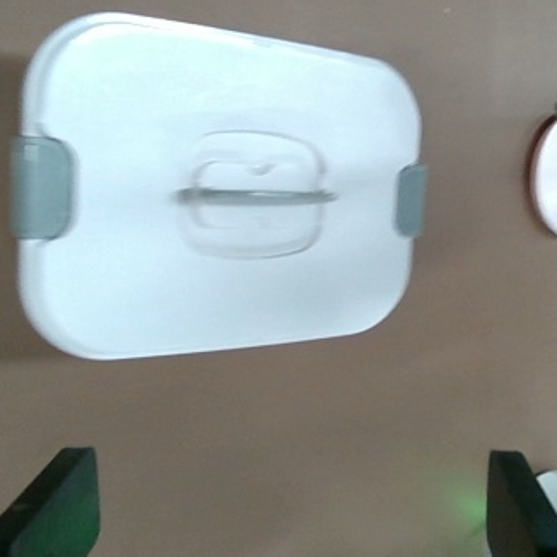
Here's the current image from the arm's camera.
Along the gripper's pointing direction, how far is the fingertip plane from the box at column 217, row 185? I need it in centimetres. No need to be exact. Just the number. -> 33
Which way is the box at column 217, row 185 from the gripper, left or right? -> left
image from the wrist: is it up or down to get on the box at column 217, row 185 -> up
